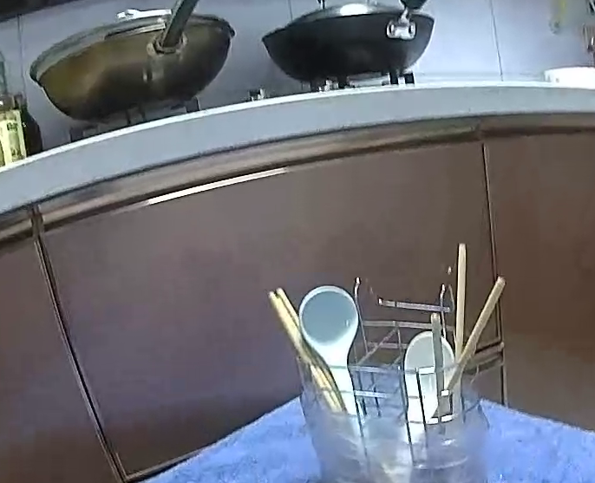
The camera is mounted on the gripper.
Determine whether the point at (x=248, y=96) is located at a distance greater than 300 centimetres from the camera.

No

